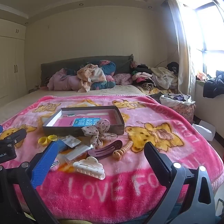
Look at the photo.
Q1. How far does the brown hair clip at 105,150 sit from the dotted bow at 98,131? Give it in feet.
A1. 0.2 ft

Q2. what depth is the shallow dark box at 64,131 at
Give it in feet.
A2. 1.1 ft

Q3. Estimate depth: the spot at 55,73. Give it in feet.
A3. 6.1 ft

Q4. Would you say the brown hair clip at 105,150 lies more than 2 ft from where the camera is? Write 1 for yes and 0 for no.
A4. 0

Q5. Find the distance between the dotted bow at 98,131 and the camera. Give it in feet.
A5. 1.1 ft

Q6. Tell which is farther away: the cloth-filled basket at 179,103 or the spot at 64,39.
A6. the spot at 64,39

